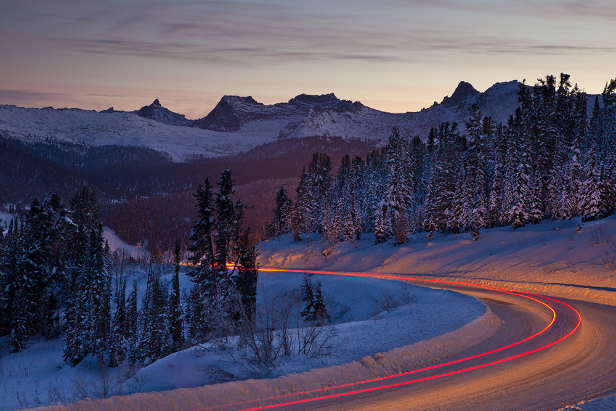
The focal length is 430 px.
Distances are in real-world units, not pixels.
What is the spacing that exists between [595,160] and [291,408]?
45850mm

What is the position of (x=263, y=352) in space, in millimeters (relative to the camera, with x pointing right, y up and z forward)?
(-1274, -4183, 12406)

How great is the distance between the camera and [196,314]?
43.6 m

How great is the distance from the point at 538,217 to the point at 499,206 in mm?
5329

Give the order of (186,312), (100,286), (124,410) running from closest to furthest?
(124,410)
(100,286)
(186,312)

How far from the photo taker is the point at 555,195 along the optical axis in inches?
2042

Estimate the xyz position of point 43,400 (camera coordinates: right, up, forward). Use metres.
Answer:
(-16.77, -12.34, 27.56)

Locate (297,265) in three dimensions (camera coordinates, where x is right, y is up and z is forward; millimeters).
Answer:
(-1512, -8889, 64688)

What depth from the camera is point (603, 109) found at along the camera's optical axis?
217 feet

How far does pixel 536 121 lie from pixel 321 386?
5783cm

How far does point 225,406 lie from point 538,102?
65.2 meters

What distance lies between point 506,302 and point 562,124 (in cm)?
4567

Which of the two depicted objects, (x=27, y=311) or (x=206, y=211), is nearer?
(x=206, y=211)

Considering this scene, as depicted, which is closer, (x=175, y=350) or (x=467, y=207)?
(x=175, y=350)

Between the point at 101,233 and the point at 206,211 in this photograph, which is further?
the point at 101,233

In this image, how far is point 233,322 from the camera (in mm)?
15383

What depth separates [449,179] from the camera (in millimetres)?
60281

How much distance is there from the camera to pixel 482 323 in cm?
1664

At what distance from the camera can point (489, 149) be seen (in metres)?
64.6

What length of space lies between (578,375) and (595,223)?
33348 mm

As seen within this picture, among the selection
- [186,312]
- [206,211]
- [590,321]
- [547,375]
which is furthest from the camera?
[186,312]

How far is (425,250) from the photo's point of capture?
163 ft

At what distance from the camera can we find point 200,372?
11.9 meters
